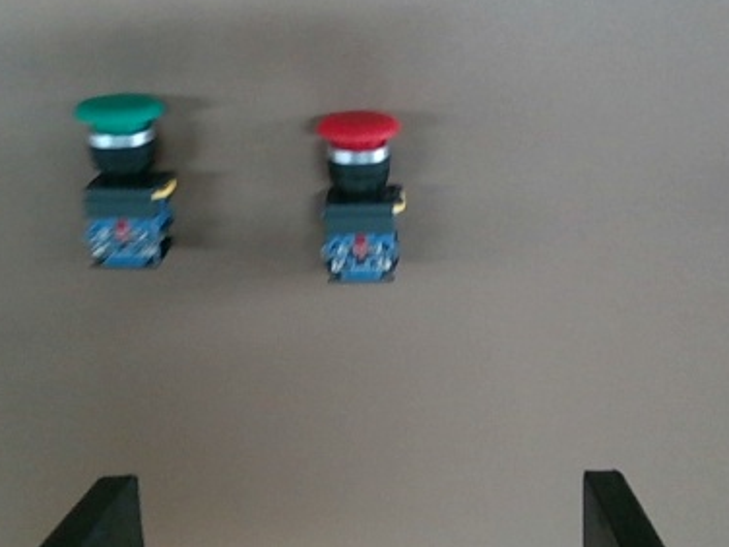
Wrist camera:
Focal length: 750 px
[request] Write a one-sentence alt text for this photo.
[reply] Two mushroom-head push buttons, one green and one red, lie on a plain grey-brown surface below a robot gripper's view.
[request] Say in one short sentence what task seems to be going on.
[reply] A gripper with open jaws seems to be getting ready to pick up one of the push buttons.
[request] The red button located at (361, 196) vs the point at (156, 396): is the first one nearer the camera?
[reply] yes
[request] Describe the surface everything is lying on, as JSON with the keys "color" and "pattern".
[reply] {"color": "grey-brown", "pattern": "plain"}
